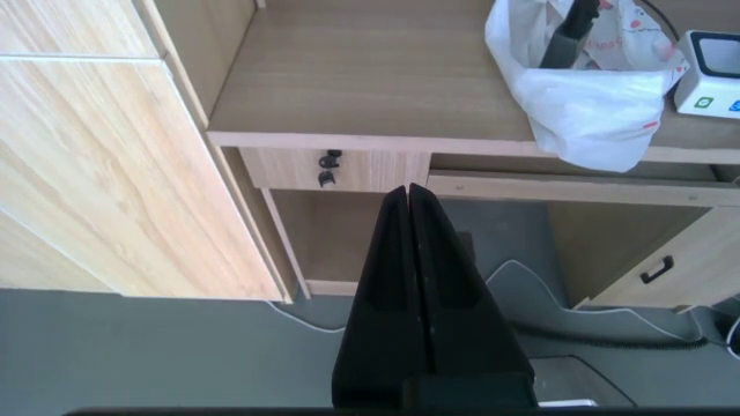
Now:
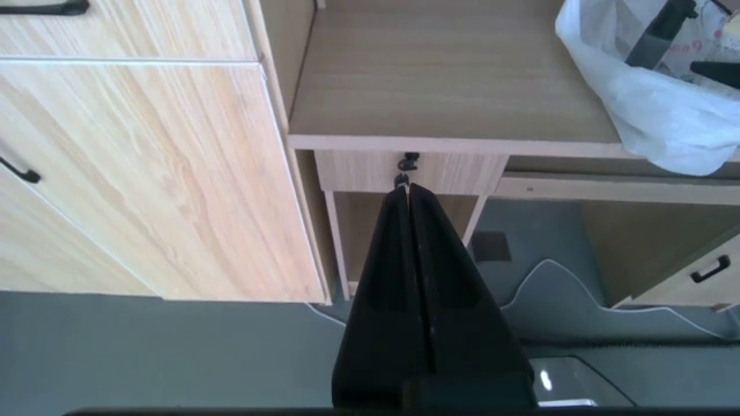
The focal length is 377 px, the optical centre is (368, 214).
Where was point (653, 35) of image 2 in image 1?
[563, 34]
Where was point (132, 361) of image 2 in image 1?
[90, 357]
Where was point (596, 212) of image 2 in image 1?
[560, 212]
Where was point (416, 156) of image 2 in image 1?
[339, 154]
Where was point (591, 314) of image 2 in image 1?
[552, 315]
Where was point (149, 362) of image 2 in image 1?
[107, 359]
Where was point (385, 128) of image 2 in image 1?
[302, 126]
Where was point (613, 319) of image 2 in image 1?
[574, 320]
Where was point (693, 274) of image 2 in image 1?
[642, 275]
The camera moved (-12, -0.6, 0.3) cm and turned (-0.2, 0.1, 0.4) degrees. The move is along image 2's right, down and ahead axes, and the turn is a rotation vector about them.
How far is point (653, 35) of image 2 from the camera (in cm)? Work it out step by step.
In image 1: (563, 34)
Lens distortion: small
Corrected for the turn = (563, 34) rotated by (0.2, -0.1, -0.4) degrees = (561, 31)
Disparity in x = 561 - 653 = -92 px
Pixels from centre = 561 - 368 = 193 px
Depth = (focal length * move right - pixels from centre * move ahead) / disparity = (377 * (-12) - 193 * 0.3) / (-92) = (-4524 - 57.9) / (-92) = -4581.9 / (-92) = 49.8 cm
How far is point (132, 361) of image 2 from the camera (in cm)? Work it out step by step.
In image 1: (90, 357)
Lens distortion: small
Corrected for the turn = (90, 357) rotated by (0.2, -0.1, -0.4) degrees = (90, 358)
Disparity in x = 90 - 132 = -42 px
Pixels from centre = 90 - 368 = -278 px
Depth = (focal length * move right - pixels from centre * move ahead) / disparity = (377 * (-12) - (-278) * 0.3) / (-42) = (-4524 - (-83.4)) / (-42) = -4440.6 / (-42) = 105.7 cm
